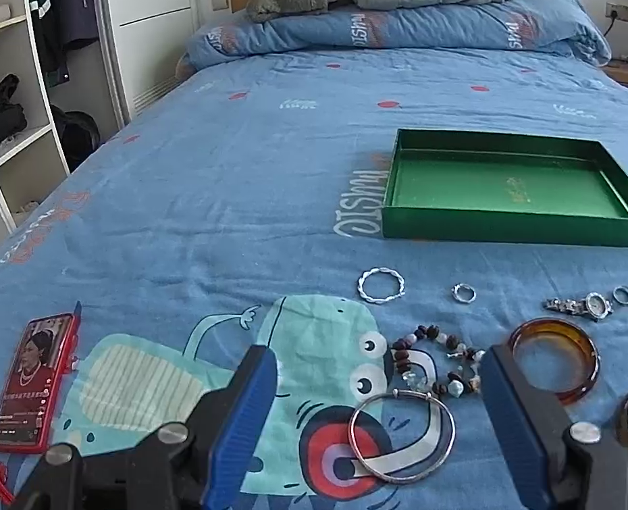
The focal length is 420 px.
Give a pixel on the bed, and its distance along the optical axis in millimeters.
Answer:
(264, 165), 581 millimeters

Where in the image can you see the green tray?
(520, 226)

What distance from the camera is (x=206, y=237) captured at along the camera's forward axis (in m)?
0.45

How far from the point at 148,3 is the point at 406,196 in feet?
5.17

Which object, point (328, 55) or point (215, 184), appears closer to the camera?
point (215, 184)

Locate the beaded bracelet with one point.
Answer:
(439, 361)

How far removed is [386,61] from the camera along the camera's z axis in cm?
109.5

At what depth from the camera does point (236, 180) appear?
557 mm

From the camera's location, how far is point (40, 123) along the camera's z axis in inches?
43.14

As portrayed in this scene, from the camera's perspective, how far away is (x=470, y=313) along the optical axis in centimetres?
31.8

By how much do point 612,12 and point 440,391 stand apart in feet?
7.09

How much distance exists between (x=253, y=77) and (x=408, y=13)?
600 millimetres

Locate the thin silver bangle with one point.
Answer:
(402, 437)

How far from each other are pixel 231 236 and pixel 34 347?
0.25 m

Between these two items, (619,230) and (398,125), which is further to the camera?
(398,125)

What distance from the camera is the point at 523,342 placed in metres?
0.29

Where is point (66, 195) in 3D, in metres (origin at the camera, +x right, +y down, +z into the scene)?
(-0.453, -0.101, 0.651)

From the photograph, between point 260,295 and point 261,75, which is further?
point 261,75

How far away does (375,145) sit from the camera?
1.945ft

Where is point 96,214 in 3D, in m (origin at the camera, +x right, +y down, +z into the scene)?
(-0.327, -0.056, 0.558)

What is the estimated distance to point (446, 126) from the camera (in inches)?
25.09
